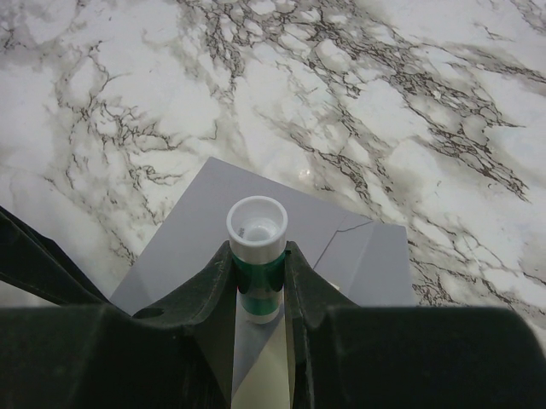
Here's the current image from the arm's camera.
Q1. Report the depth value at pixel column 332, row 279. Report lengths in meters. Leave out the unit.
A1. 0.175

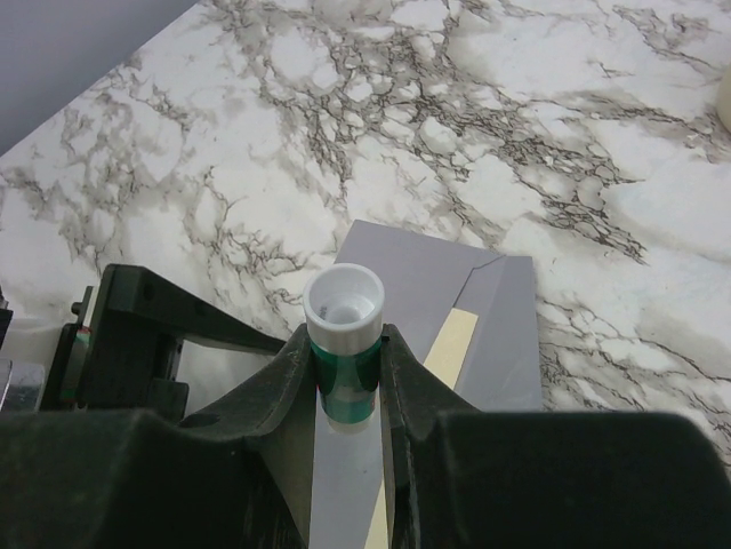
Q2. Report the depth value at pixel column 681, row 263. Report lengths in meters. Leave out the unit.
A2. 0.252

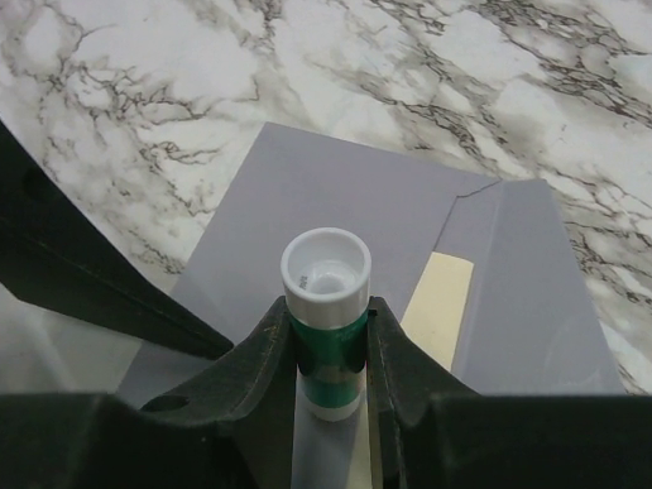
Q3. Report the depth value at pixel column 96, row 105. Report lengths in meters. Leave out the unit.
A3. 0.245

